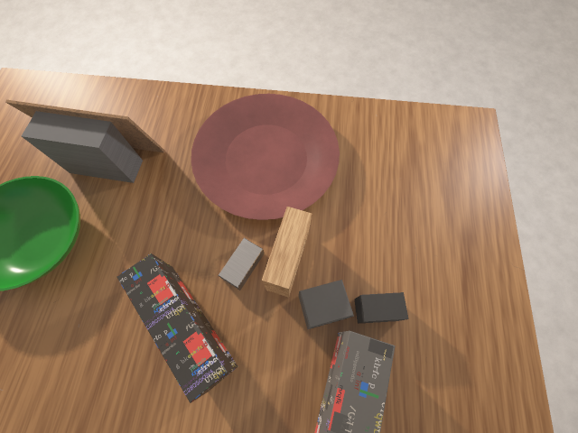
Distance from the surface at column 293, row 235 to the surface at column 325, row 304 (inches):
3.4 inches
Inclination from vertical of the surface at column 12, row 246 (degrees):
88 deg
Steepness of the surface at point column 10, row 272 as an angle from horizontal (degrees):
36 deg
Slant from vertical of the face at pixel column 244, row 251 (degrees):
90 deg
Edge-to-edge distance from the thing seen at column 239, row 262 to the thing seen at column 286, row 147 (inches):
1.1 inches
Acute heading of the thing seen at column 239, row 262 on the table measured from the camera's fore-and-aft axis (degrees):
31 deg
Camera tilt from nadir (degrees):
22 deg
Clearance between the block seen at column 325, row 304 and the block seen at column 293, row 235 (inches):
0.4 inches
